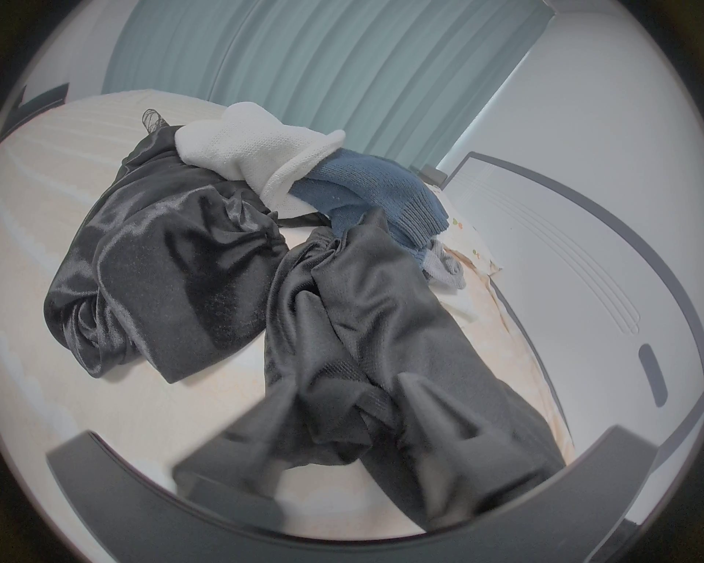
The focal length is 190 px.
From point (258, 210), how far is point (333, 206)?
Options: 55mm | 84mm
84mm
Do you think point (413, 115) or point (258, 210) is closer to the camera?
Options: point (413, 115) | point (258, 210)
point (258, 210)
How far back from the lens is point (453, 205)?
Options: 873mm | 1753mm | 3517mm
873mm
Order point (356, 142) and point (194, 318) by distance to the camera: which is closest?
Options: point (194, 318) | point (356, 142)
point (194, 318)
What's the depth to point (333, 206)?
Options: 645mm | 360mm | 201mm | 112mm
201mm
